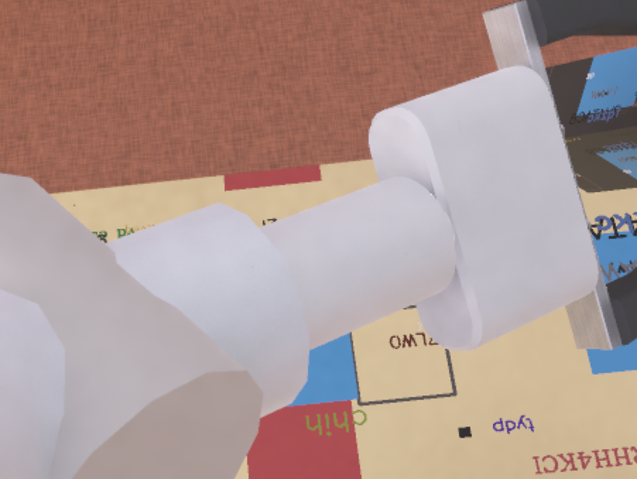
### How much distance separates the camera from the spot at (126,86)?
77.4 in.

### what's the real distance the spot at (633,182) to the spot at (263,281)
10.6 in.

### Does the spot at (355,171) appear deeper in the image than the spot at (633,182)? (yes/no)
Yes.

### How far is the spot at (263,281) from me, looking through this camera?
15.1 in.

